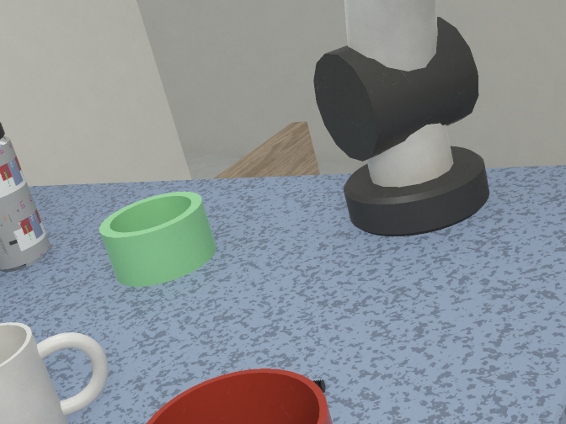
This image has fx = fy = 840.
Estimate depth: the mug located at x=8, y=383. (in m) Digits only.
0.477
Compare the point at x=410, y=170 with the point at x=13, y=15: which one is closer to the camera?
point at x=410, y=170
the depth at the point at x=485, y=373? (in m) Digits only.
0.484
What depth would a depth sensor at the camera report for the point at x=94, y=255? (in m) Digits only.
0.820
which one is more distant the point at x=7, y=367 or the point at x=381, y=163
point at x=381, y=163
